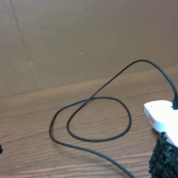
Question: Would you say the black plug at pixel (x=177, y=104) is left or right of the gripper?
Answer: Looks like right.

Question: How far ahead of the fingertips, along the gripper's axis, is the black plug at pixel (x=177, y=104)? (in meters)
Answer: 0.179 meters from the fingertips.

